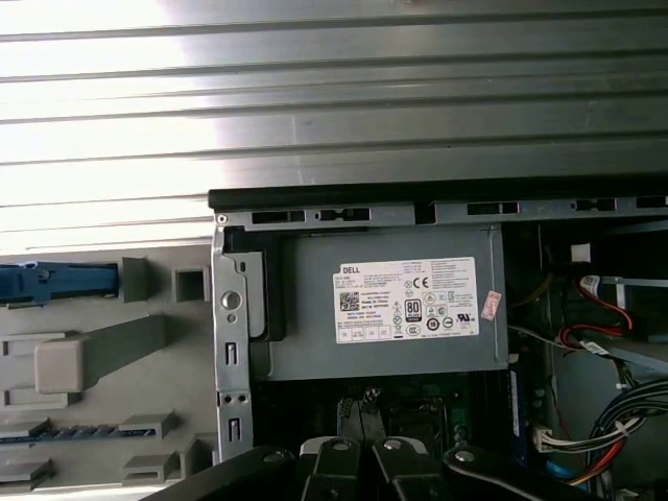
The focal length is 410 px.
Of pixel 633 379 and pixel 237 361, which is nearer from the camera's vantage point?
pixel 237 361

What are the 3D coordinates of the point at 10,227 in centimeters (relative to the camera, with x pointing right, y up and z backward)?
(-29.5, 2.5, -37.3)

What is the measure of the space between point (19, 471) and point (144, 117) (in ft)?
1.061

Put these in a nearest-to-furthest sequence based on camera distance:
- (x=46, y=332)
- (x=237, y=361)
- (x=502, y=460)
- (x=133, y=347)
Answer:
(x=502, y=460) → (x=237, y=361) → (x=133, y=347) → (x=46, y=332)

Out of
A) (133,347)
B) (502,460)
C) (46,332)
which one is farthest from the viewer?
(46,332)

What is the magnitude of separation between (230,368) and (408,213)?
0.119m

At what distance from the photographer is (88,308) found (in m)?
0.363

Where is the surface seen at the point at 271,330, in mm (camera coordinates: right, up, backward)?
(-32, -38, -210)

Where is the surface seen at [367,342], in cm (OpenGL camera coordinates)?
(1.8, -4.7, -22.0)

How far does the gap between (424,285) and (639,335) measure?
0.185m

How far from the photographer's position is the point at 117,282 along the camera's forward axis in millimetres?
330

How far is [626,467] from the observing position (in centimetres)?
37.4

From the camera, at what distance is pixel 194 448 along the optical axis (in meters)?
0.347

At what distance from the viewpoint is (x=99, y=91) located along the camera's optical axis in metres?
0.378

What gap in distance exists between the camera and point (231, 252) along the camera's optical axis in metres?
0.208

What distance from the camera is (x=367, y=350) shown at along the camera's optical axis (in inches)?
8.64

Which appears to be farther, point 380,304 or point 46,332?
point 46,332

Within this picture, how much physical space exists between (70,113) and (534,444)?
0.502m

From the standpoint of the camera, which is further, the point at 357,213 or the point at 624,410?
the point at 624,410

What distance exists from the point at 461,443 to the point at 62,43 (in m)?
0.510

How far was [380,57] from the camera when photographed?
38.4 cm

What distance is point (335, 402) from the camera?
1.161ft

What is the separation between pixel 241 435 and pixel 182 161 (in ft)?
0.866
